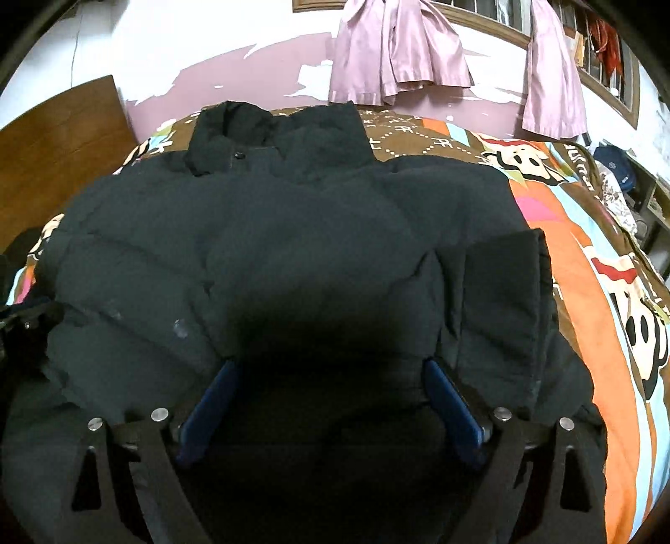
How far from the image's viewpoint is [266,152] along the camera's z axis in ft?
0.862

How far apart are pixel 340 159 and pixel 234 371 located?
0.238 m

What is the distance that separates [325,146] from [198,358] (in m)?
0.250

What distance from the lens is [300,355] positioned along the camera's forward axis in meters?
0.109

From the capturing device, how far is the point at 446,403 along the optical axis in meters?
0.082

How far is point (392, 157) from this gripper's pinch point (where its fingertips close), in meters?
0.283

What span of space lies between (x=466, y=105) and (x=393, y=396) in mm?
1053

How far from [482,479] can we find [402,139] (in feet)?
1.262

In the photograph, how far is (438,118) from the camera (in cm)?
73.9

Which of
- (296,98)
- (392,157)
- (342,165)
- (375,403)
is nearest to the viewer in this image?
(375,403)

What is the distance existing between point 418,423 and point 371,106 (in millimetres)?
939

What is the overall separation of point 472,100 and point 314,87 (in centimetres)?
59.3

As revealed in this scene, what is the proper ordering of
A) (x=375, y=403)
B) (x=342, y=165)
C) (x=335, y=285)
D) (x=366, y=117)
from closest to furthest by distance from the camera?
(x=375, y=403)
(x=335, y=285)
(x=342, y=165)
(x=366, y=117)

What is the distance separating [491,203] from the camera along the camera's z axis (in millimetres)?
149

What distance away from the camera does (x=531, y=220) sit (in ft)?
0.658

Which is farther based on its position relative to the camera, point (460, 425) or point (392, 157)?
point (392, 157)

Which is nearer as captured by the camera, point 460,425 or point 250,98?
point 460,425

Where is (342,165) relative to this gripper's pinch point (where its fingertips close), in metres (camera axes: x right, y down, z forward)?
(0.011, -0.170, 0.119)

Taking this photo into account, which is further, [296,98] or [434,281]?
[296,98]

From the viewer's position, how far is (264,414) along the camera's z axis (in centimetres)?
9.1

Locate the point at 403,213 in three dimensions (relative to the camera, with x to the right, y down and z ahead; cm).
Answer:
(4.7, -5.0, 15.6)

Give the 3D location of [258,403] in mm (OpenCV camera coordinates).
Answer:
(-29, 45, 94)

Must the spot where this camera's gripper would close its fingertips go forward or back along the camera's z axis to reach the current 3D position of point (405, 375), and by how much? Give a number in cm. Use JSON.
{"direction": "back", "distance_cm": 2.4}

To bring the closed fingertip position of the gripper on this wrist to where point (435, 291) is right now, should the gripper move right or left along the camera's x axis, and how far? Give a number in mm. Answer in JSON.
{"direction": "right", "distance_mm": 53}

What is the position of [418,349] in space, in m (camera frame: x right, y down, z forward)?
(0.040, 0.026, 0.111)

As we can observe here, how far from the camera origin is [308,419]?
0.294 ft

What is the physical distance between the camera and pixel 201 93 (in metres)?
0.719
